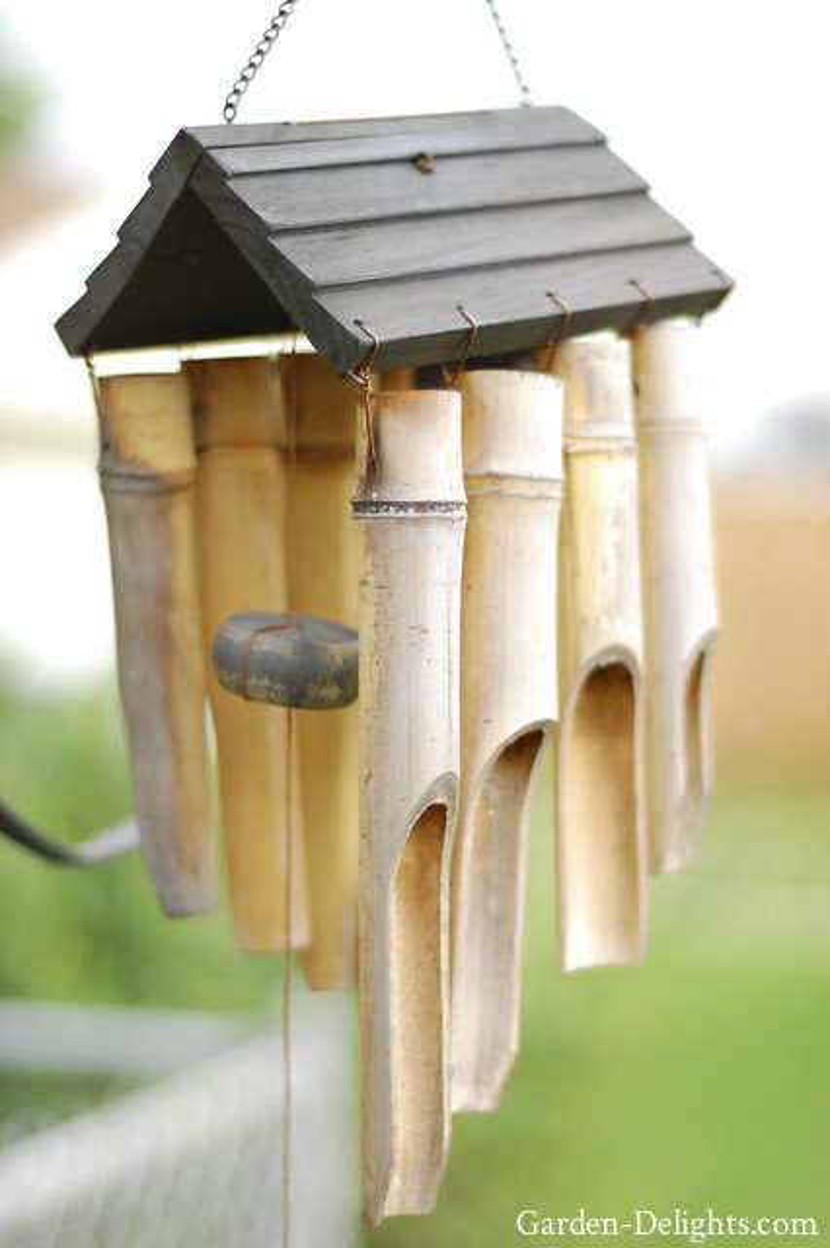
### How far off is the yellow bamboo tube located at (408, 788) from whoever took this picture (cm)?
66.9 centimeters

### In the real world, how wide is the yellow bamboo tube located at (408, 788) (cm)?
2.7 centimeters

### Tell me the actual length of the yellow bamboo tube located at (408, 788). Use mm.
231 millimeters

